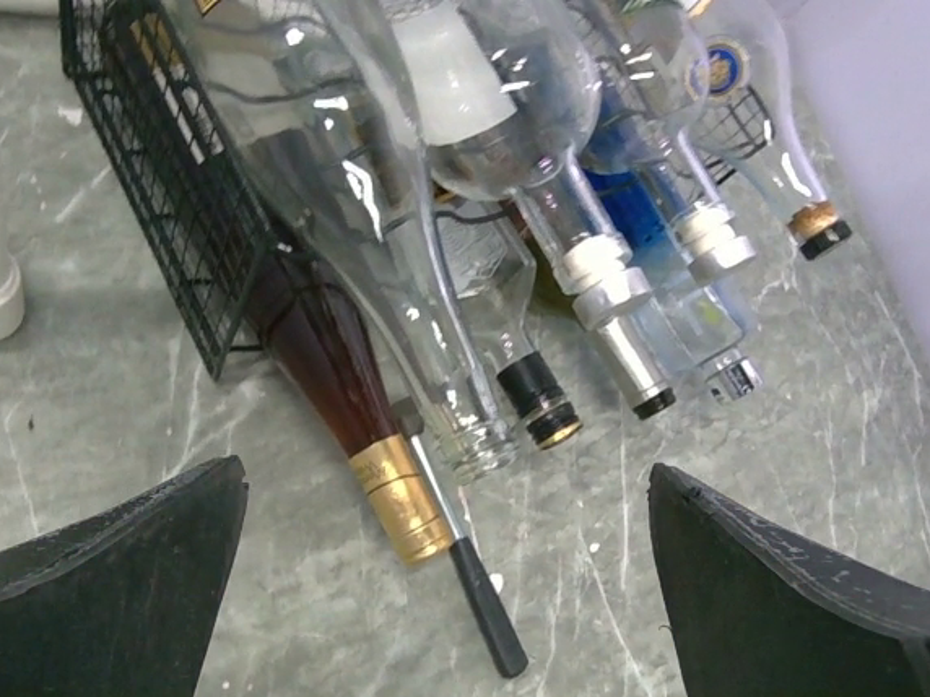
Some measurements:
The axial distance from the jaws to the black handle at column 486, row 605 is 7.5 cm.
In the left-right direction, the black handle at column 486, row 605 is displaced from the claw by 1.3 cm to the right.
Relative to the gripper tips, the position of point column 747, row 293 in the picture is higher.
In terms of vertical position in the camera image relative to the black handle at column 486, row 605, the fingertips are further up.
